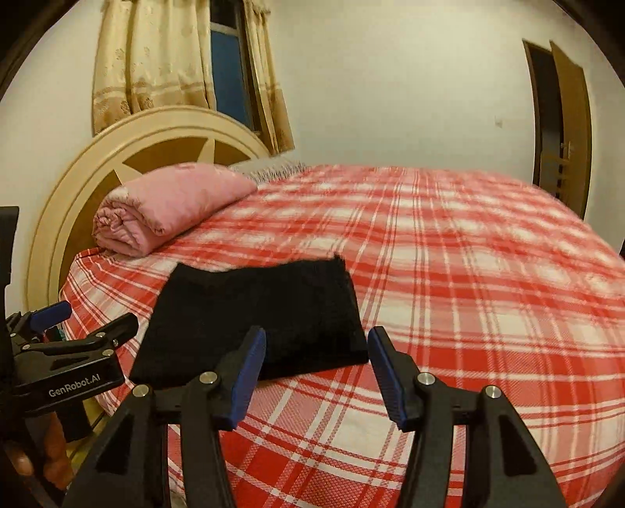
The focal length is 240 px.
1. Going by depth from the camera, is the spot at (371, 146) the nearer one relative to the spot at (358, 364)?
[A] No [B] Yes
[A]
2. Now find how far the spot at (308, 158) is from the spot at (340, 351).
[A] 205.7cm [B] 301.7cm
[A]
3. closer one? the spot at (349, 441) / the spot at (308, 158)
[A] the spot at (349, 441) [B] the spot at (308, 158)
[A]
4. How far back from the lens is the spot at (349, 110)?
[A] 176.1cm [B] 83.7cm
[A]
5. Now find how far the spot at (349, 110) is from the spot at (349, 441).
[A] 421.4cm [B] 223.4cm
[B]
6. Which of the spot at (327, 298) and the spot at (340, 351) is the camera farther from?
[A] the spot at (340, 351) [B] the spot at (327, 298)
[B]
